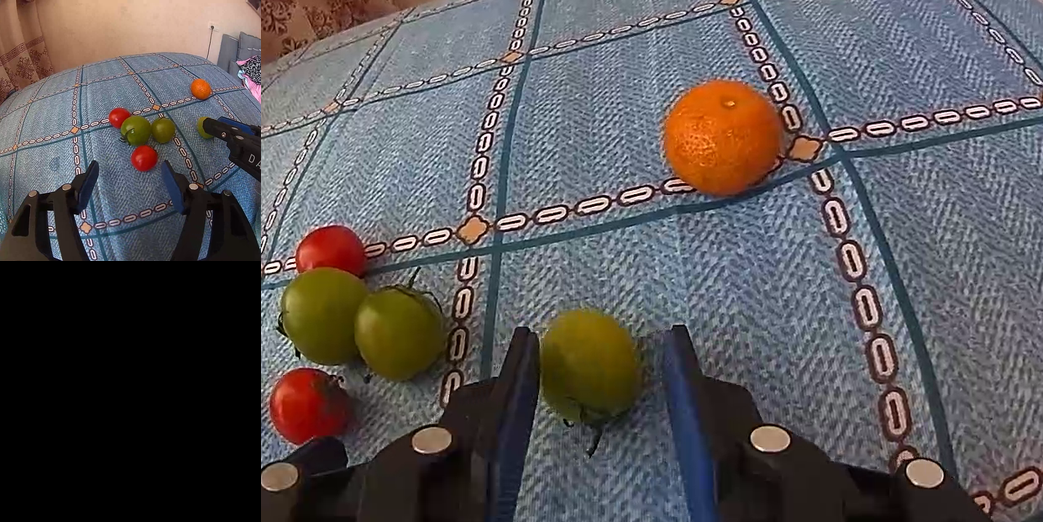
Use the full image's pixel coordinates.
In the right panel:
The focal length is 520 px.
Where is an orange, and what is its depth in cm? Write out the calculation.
Location: (723, 146)
Edges: (668, 164), (777, 109)
Apparent span = √((777 - 668)² + (164 - 109)²) = 122 px
Physical span ≈ 4.0 cm
Depth = focal length · physical span / apparent span = 520 · 4.0 / 122 = 17.0 cm
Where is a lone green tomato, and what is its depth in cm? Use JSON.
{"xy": [590, 364], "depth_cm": 11.6}
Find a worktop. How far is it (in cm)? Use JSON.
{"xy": [983, 293], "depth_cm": 11.8}
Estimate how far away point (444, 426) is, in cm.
8.2
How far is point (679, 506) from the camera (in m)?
0.11
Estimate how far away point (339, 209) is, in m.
0.22
